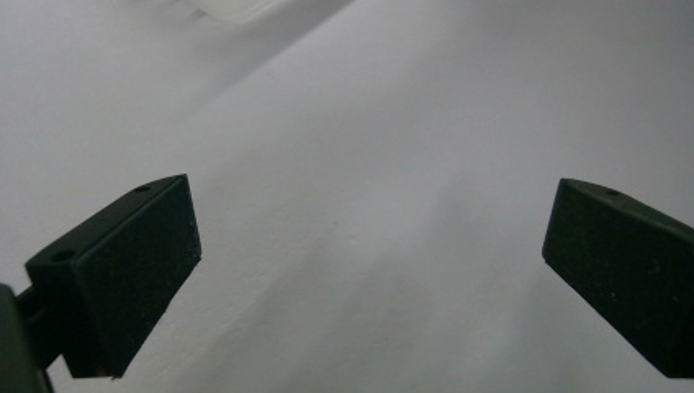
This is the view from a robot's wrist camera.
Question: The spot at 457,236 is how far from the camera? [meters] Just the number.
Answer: 0.137

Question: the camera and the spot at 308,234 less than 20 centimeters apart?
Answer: yes

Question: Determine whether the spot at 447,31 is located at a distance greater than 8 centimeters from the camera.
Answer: yes

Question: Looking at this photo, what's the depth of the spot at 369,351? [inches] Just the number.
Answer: 4.7

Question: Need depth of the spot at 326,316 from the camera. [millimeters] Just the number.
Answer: 125

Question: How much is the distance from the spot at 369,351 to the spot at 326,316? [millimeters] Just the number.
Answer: 19

